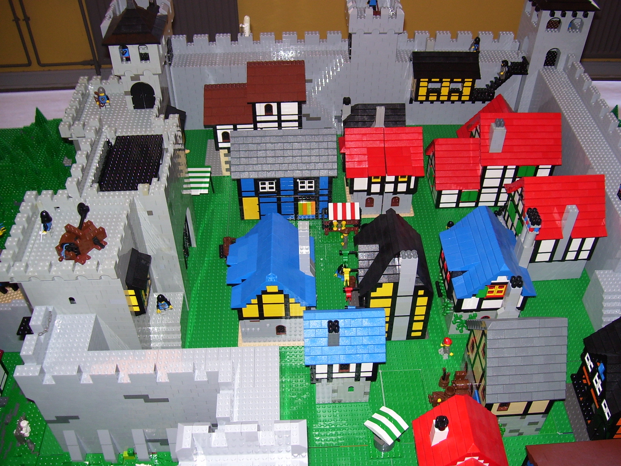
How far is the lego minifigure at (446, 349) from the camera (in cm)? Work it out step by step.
Edge pixels: (444, 337), (445, 359)
Physical span ~ 3.5 cm
Apparent span = sqrt((445 - 444)**2 + (359 - 337)**2) = 22 px
Focal length ~ 650 px
Distance = focal length * physical span / apparent span = 650 * 3.5 / 22 = 103.4 cm
